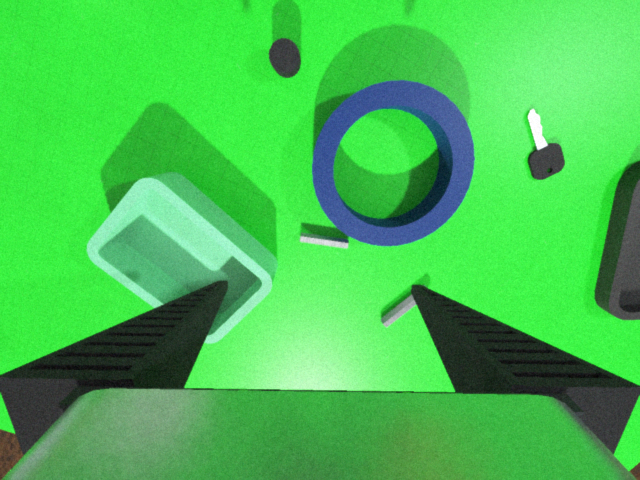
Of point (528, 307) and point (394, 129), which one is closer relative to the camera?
point (394, 129)

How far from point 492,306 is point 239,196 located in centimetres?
22.2

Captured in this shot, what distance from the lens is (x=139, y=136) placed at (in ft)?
0.70

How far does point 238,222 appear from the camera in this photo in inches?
9.14

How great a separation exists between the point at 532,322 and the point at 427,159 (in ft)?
0.56

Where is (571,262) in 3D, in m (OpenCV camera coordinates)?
(0.199, 0.018, 0.245)

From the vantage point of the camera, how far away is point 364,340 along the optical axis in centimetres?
26.7

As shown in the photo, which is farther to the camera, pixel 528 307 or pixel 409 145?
pixel 528 307

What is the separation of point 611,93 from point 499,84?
7.6cm

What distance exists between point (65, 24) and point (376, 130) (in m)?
0.20

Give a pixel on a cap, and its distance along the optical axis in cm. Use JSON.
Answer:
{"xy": [285, 57], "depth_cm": 18.2}

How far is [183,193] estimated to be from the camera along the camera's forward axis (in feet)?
0.66

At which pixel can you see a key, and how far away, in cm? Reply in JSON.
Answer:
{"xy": [543, 152], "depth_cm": 21.5}

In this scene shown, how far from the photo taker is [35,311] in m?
0.26

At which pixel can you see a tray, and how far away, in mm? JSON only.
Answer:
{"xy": [182, 250], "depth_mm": 236}

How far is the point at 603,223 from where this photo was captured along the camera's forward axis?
235 mm

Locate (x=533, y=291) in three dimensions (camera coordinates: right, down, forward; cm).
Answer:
(17.4, 4.2, 25.3)

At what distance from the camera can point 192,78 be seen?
201mm

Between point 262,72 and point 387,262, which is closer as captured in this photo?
point 262,72

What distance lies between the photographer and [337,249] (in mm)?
240
